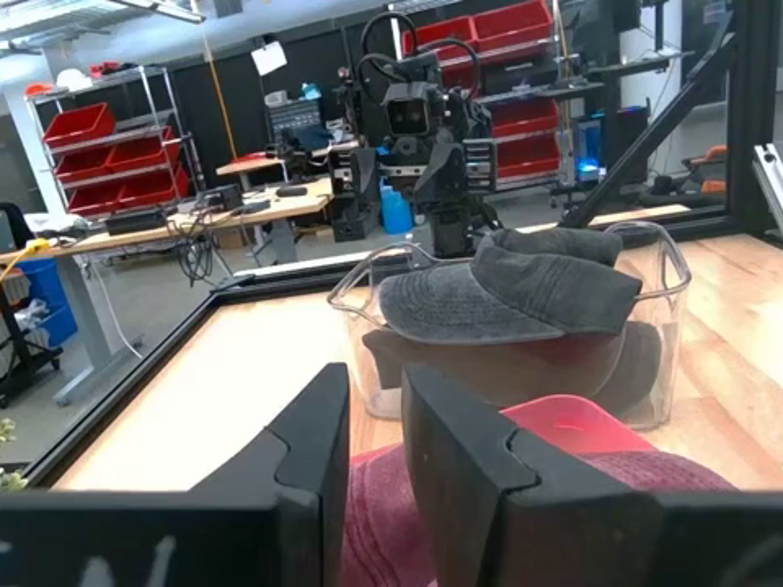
[request] Tell me how far into the scene the dark grey cap @ column 514, row 295 sits, measured from the camera. Use centimetres.
[reply] 36.8 cm
[request] Length of the dark grey cap @ column 514, row 295 (longest side) in centimetres?
[reply] 17.6 cm
